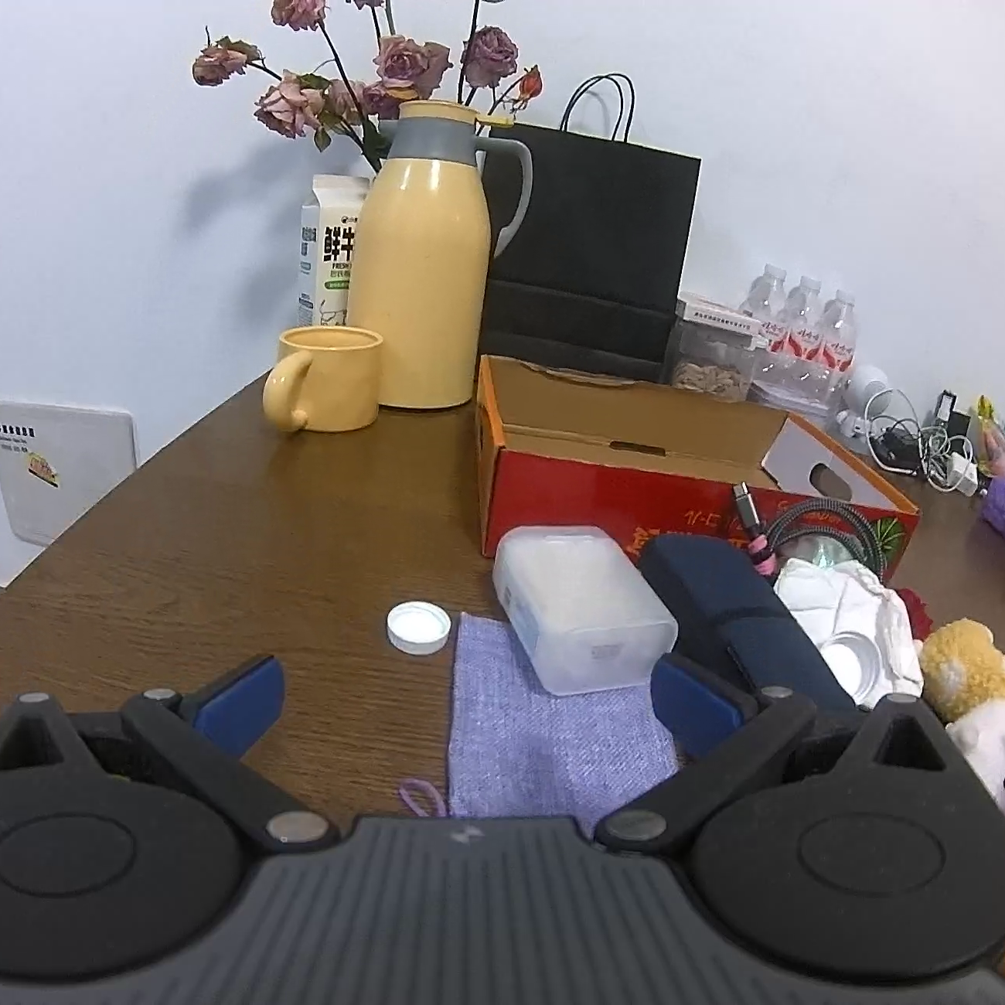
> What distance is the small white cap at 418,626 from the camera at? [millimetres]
272 millimetres
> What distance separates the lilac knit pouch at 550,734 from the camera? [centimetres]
23 centimetres
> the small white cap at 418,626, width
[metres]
0.03 metres
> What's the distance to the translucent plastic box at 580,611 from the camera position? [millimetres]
246 millimetres
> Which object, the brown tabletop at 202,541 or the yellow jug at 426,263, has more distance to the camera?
the yellow jug
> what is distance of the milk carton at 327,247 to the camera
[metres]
0.57 metres
